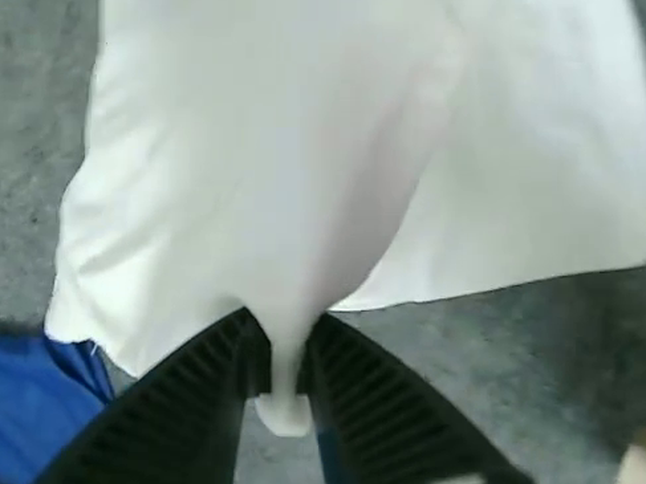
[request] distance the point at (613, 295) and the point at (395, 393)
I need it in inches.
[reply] 6.5 in
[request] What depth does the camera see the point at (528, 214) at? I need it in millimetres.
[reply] 220 mm
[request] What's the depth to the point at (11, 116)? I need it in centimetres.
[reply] 26.5 cm
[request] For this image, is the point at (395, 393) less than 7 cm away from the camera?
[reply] no
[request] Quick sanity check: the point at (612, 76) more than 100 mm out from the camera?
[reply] yes
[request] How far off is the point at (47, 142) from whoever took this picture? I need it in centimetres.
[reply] 26.5 cm
